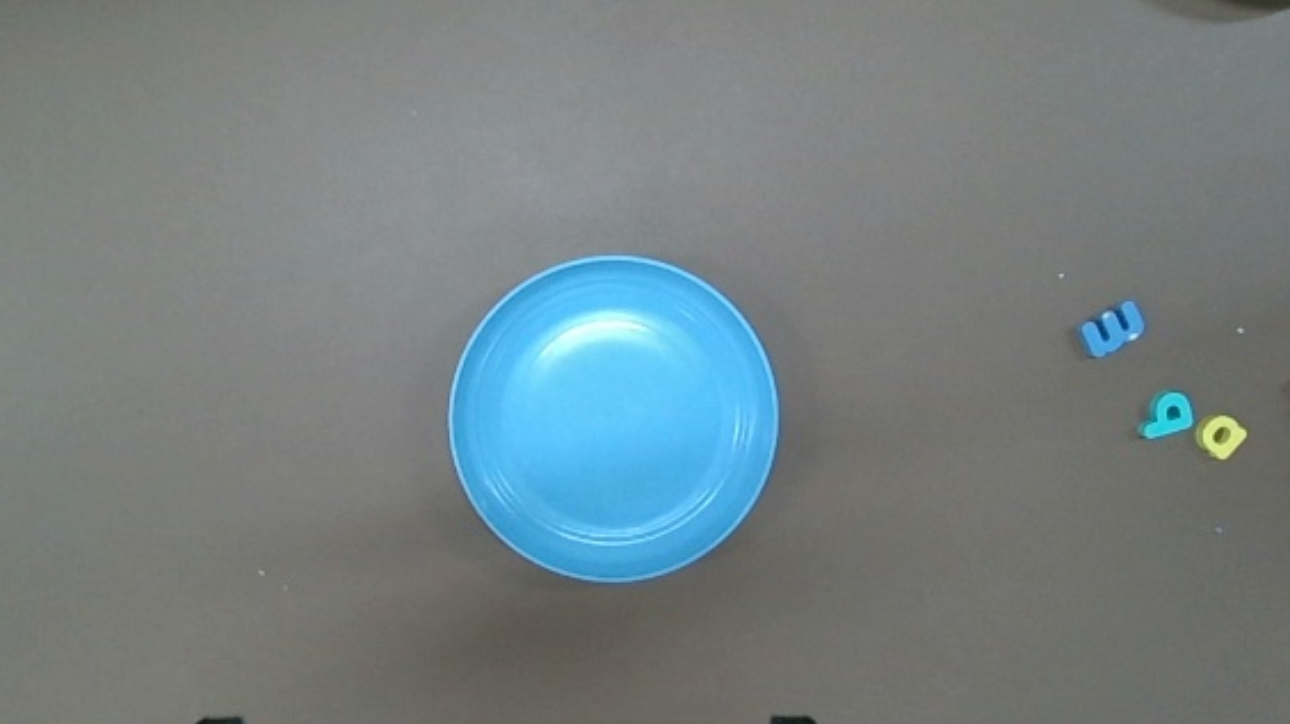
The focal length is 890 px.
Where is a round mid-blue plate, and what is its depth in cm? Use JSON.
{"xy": [613, 409], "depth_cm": 55.0}
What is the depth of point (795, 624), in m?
0.571
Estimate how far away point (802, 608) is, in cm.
57.0
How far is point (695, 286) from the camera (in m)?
0.524
